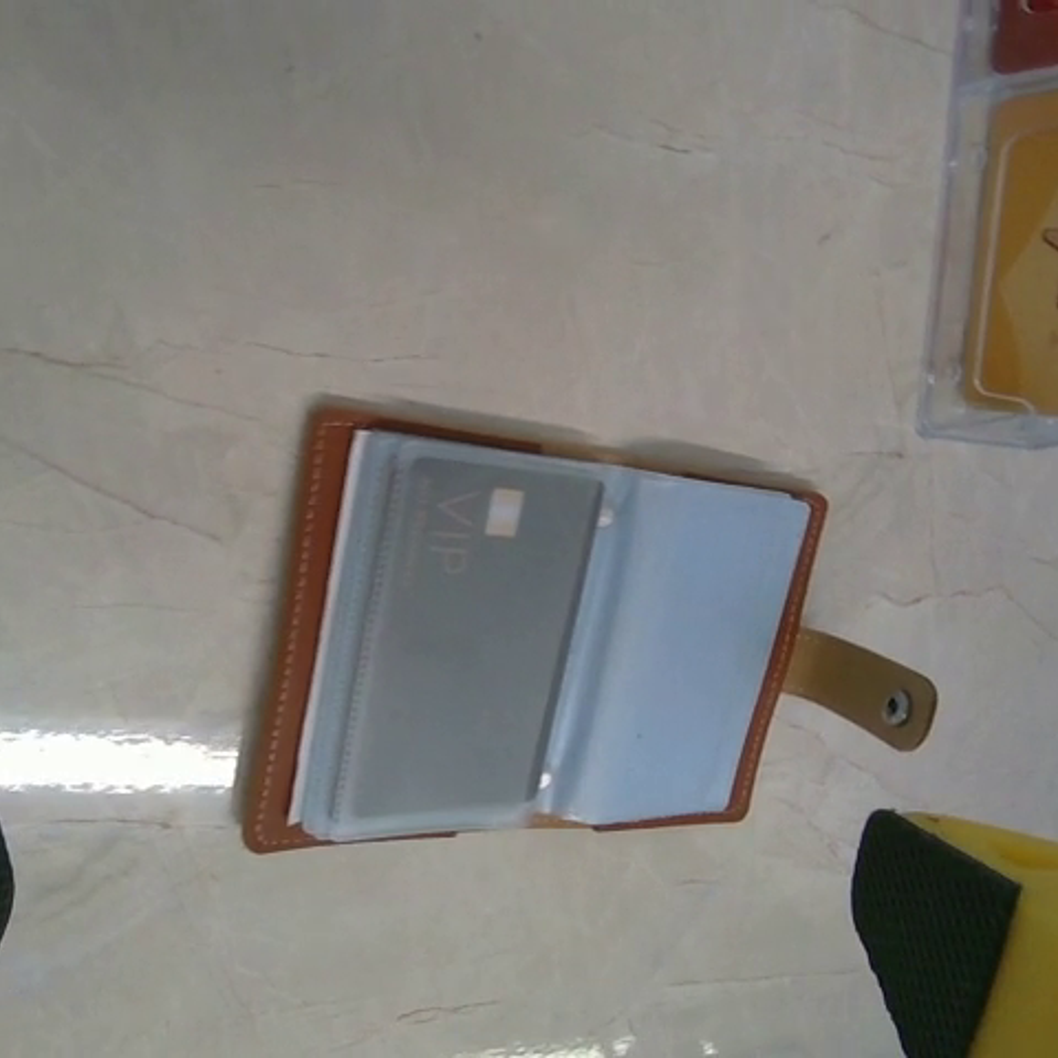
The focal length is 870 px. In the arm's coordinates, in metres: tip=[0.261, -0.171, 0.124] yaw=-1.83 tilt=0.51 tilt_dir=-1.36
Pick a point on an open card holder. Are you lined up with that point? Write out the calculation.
Open card holder: pixel (536, 664)
Where the gripper would land: (203, 594)
Error right in the image ~ 0.077 m
Error up in the image ~ -0.026 m
Image right, in the arm's axes = (cos(yaw), sin(yaw)) = (cos(-1.83), sin(-1.83)) = (-0.256, -0.967)
Image up, in the arm's axes = (-sin(yaw), cos(yaw)) = (0.967, -0.256)
Move = error right * image right + error up * image up = 0.077 * (-0.256, -0.967) + (-0.026) * (0.967, -0.256) = (-0.045, -0.068) m
Goal = tip + move = (0.261, -0.171) + (-0.045, -0.068) = (0.216, -0.239) m
Distance to move = sqrt((-0.045)**2 + (-0.068)**2) = 0.082 m
Lined up (within 0.02 m)? 0.082 >= 0.02, so no
